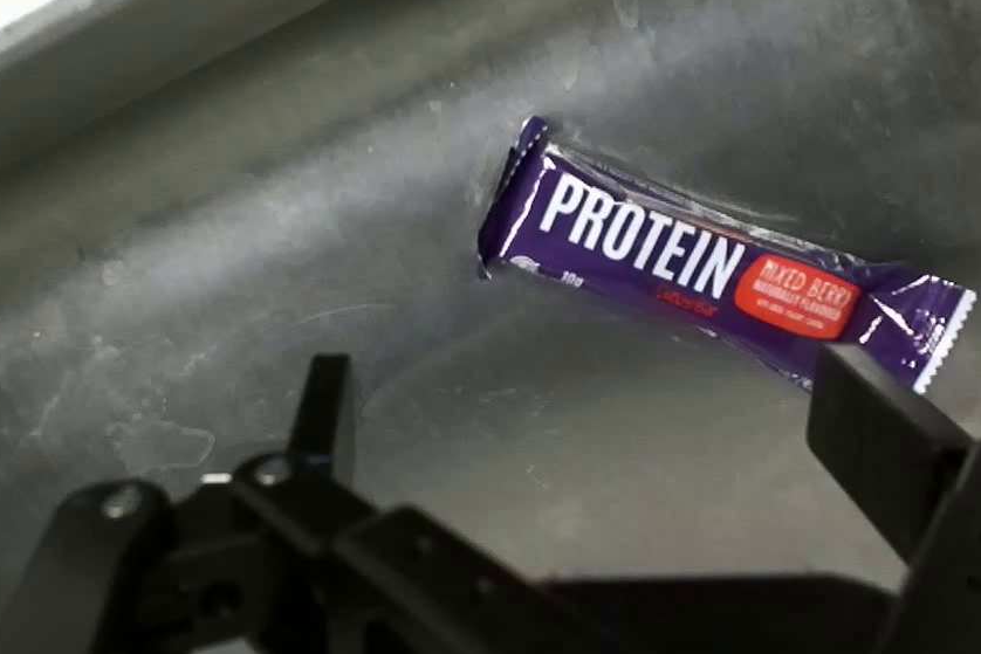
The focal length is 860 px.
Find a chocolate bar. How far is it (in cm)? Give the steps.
Location: (587, 226)
Edges: (497, 189), (939, 366)
Span in the image = √((939 − 497)² + (366 − 189)²) = 476 px
Real span ≈ 13.9 cm
Depth = focal length × real span / span in the image = 860 × 13.9 / 476 = 25.1 cm
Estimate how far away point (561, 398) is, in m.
0.284
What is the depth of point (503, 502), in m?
0.296
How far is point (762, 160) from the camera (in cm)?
25.8
